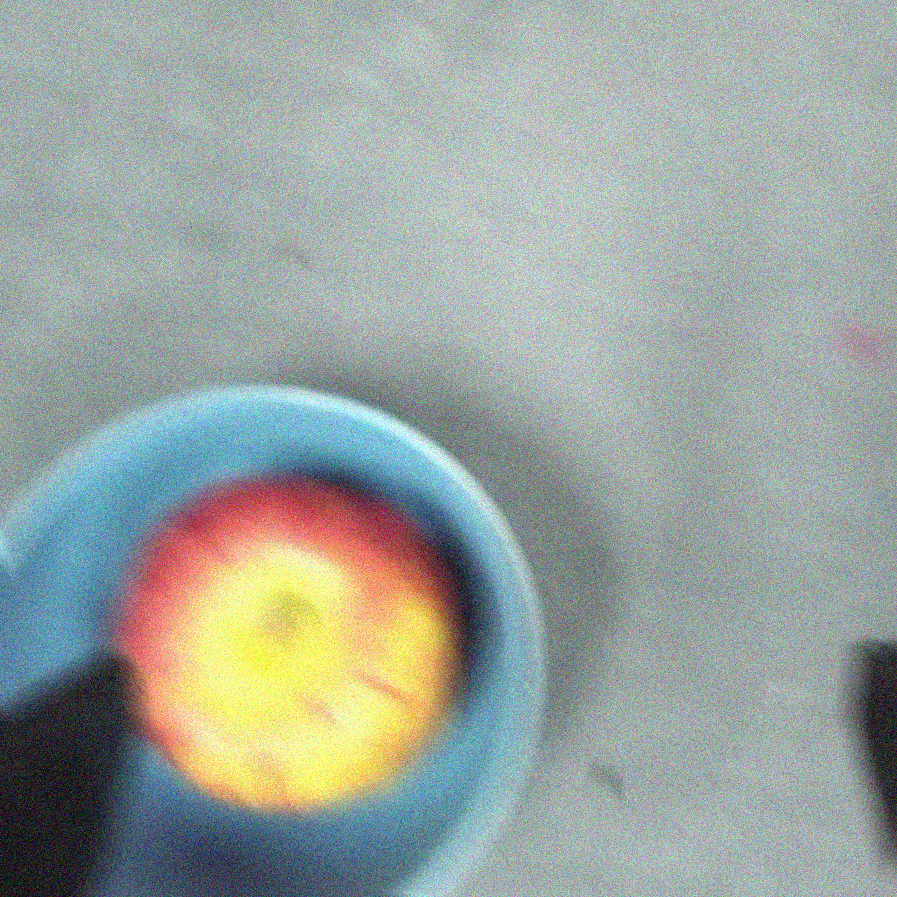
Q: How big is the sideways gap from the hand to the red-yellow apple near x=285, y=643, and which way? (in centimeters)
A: Left: 4.3 cm
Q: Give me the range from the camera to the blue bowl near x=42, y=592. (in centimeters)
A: Roughly 27.1 cm
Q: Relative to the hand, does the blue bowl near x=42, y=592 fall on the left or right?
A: Left
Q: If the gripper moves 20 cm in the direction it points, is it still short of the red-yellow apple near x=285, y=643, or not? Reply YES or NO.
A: NO
